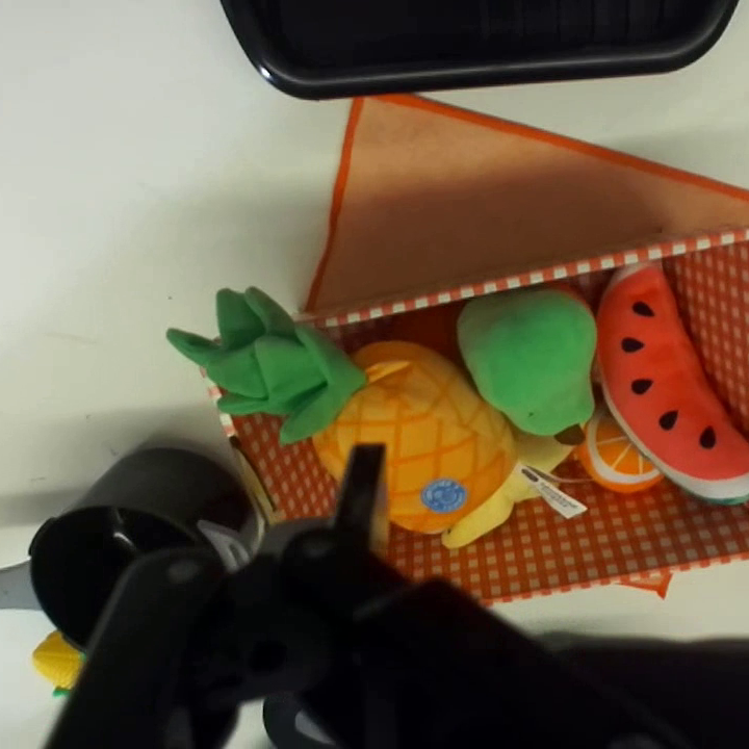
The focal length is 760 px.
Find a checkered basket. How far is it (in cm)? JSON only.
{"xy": [582, 544], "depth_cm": 42.4}
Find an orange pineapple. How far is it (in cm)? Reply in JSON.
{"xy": [424, 448], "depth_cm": 34.5}
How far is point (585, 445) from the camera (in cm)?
43.2
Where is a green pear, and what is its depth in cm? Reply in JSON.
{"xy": [527, 354], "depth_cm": 33.7}
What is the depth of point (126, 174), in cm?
42.2
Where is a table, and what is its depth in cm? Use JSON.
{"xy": [31, 261], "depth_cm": 44.3}
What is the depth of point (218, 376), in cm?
32.0
